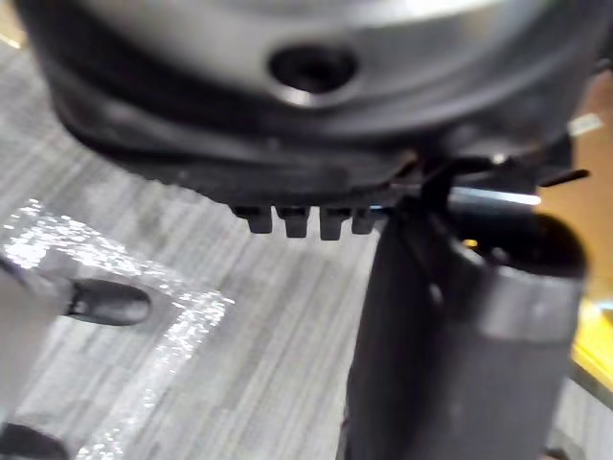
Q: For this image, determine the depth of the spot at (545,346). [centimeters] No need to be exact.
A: 4
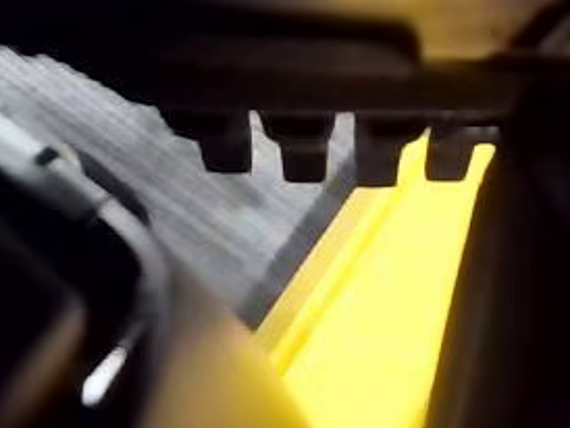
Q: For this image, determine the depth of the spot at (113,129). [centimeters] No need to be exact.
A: 68
